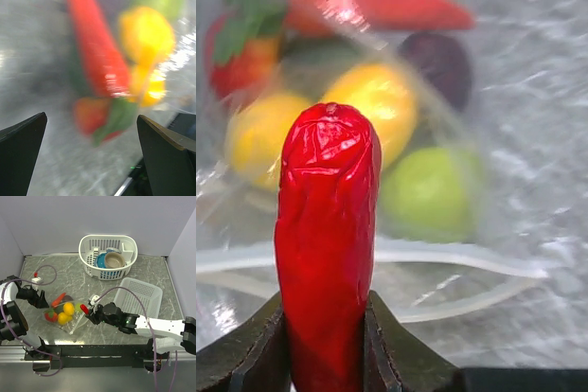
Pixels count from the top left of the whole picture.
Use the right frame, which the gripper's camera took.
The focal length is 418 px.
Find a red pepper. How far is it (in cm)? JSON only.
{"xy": [326, 240], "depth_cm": 10.3}
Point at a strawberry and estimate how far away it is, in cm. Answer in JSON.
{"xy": [240, 54], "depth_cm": 29.7}
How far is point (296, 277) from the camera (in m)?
0.11
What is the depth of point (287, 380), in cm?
11.7
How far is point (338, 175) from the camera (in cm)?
9.7
